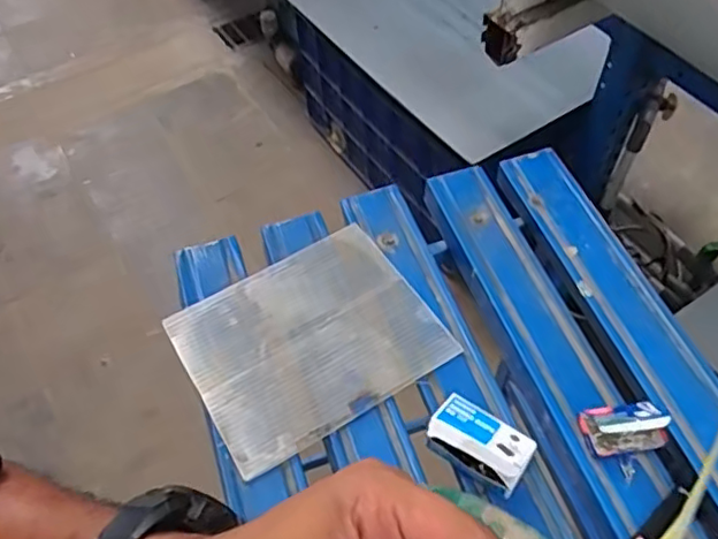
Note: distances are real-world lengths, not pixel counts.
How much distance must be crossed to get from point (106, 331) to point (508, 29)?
4.142ft

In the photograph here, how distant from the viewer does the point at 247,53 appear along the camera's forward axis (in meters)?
2.177

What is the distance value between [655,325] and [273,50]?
166.5cm

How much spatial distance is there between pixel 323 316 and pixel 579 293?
0.279 metres

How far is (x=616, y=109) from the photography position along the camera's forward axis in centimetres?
130.9

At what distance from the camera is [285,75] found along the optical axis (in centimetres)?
206.8

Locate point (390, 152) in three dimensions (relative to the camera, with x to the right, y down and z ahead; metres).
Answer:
(0.080, -0.297, 1.684)

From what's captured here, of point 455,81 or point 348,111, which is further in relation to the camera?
point 348,111

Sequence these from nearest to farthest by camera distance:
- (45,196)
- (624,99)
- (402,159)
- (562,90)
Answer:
(624,99) < (562,90) < (402,159) < (45,196)

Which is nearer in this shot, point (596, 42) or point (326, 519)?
point (326, 519)

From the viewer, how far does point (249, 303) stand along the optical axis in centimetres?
71.3

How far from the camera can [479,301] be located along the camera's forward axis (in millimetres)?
728

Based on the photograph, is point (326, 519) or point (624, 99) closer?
point (326, 519)

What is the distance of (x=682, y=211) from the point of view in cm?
183.1

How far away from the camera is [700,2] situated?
0.910 meters

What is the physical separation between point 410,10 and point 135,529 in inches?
56.59

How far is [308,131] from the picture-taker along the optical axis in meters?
2.001

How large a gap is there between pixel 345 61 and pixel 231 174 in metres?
0.533

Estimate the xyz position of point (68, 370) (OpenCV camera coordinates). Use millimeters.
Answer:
(-712, 247, 1623)

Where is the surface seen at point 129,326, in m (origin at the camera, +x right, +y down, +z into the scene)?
(-0.587, 0.146, 1.696)

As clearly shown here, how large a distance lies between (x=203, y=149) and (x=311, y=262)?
4.475ft

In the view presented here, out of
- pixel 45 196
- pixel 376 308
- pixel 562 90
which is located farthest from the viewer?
pixel 45 196

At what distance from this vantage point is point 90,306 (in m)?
1.733
